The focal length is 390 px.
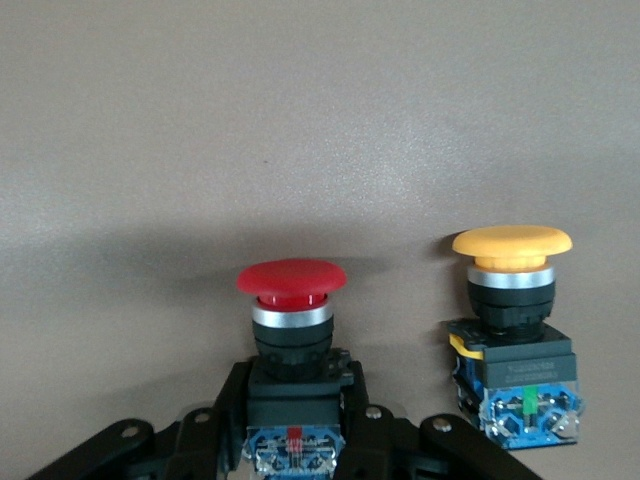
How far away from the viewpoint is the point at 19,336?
151mm

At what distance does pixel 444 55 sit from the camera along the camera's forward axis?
0.490 feet

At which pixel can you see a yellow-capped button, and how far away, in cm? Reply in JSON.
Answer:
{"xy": [511, 330], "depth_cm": 13.4}

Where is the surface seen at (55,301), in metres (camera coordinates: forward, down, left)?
(0.151, 0.024, 0.105)

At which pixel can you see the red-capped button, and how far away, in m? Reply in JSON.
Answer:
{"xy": [291, 330], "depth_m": 0.127}

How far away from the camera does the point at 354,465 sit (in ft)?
0.285

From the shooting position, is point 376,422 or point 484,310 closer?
point 376,422

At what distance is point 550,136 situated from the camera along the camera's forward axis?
0.154 metres

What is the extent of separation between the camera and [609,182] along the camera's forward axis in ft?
0.512

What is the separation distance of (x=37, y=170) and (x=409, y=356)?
0.164 metres

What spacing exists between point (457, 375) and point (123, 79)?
6.87 inches

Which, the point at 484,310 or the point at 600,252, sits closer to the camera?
the point at 484,310

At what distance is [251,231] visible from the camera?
152mm

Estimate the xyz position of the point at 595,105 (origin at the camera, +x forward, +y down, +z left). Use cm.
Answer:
(15.3, -5.4, -10.9)

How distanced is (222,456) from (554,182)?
0.157 m

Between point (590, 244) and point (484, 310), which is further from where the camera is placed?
point (590, 244)

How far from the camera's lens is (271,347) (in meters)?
0.130

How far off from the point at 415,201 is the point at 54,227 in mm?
141

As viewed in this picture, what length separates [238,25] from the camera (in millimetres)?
146
